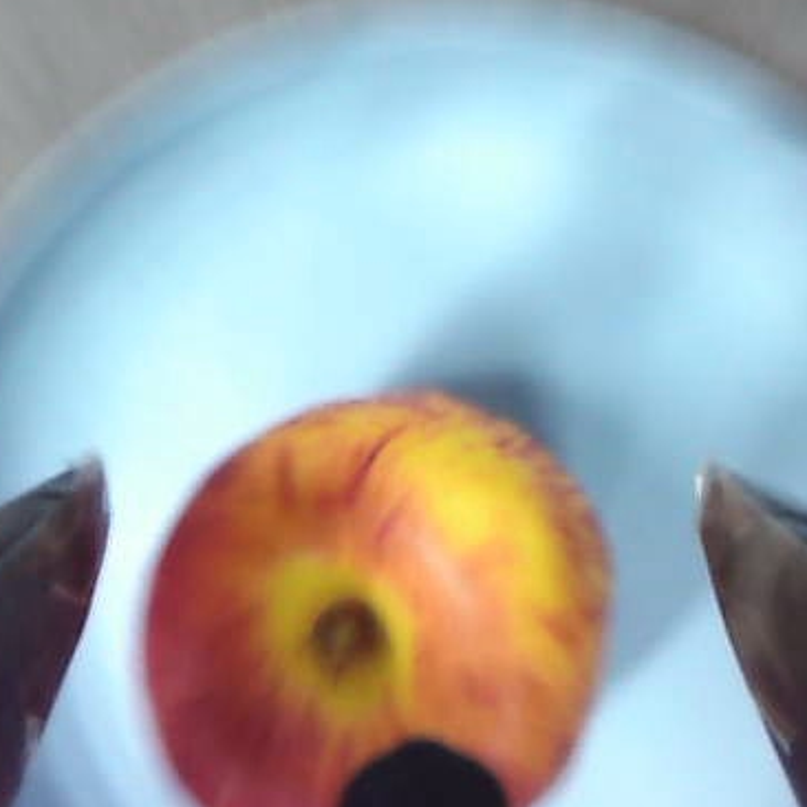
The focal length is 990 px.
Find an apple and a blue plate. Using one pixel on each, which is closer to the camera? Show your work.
Apple: at (382, 578), depth ≈ 12.6 cm
Blue plate: at (545, 208), depth ≈ 19.2 cm
Compare the depths: 12.6 < 19.2
Closer to the camera: apple
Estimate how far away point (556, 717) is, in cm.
12.2
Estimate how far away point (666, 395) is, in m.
0.19
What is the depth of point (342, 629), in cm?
12.6
